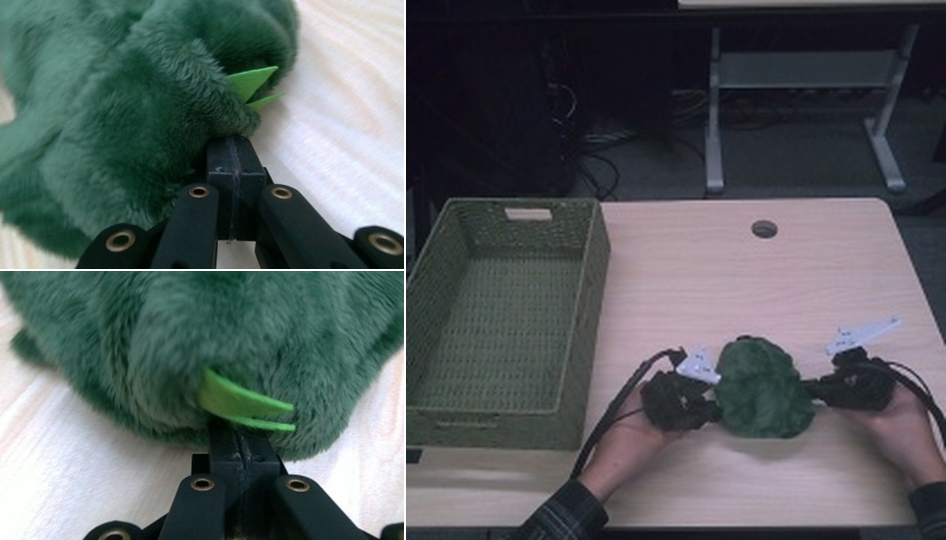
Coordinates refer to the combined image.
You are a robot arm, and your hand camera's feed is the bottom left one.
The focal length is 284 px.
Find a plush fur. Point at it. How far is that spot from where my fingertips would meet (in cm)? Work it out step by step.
Where the fingertips would meet: pixel (231, 439), depth ≈ 11.4 cm
Plush fur: pixel (218, 336), depth ≈ 8.6 cm
Ahead = object depth - fingertip depth = 8.6 - 11.4 = -2.8 cm
Right of the fingertips ≈ -0.6 cm
Down from the fingertips ≈ -3.3 cm
Straight-line distance = √(ahead² + right² + down²) = √((-2.8)² + (-0.6)² + (-3.3)²) = 4.4 cm
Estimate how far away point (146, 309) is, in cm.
8.6
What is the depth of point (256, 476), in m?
0.077
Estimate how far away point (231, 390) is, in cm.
7.6
